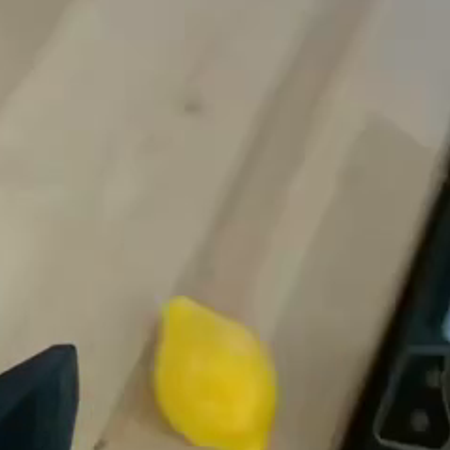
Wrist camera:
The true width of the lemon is 44 mm.
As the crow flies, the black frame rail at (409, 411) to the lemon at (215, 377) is 89 mm.
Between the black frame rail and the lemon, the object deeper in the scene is the black frame rail.
